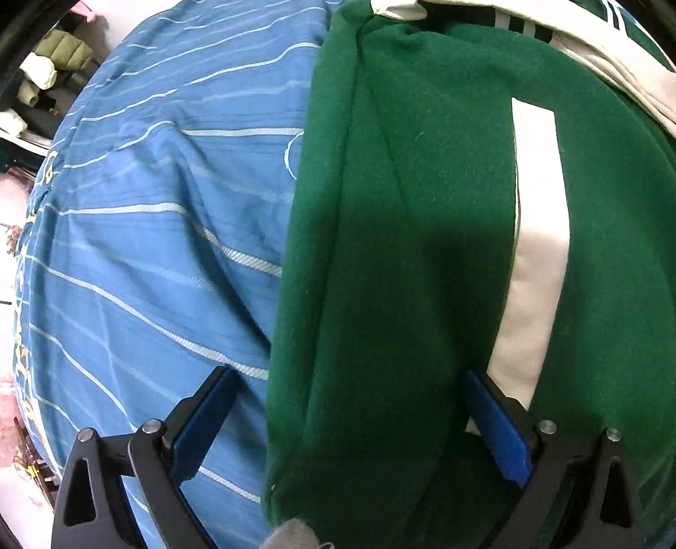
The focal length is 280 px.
Along the camera's optical axis, how much farther is the surface at x=188, y=81 than the blue striped bedsheet at x=157, y=234 (inches)?
=> 1 inch.
What is the distance between the camera and the green varsity jacket at x=435, y=217?
A. 8 inches B. 11 inches C. 4 inches D. 5 inches
=> C
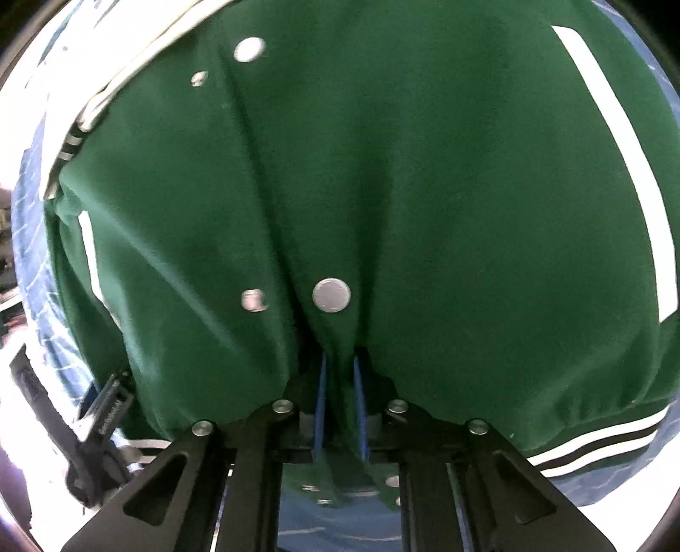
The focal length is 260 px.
What is the distance between the camera and the jacket at x=425, y=178?
A. 3 inches B. 6 inches C. 9 inches
=> A
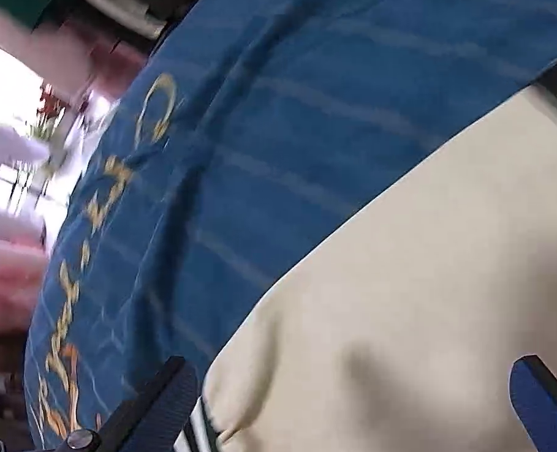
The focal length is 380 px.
What is the distance between the camera and the cream sleeve at x=473, y=310?
A. 8 inches B. 5 inches C. 4 inches
=> B
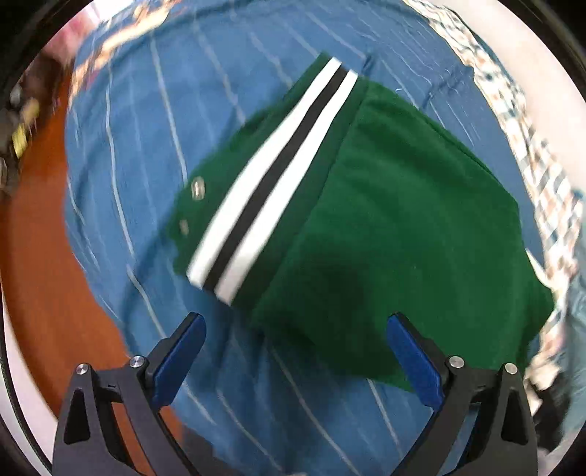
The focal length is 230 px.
What is the distance between the camera and the blue striped bedsheet at x=147, y=147?
A. 2 inches B. 10 inches C. 3 inches D. 6 inches
=> D
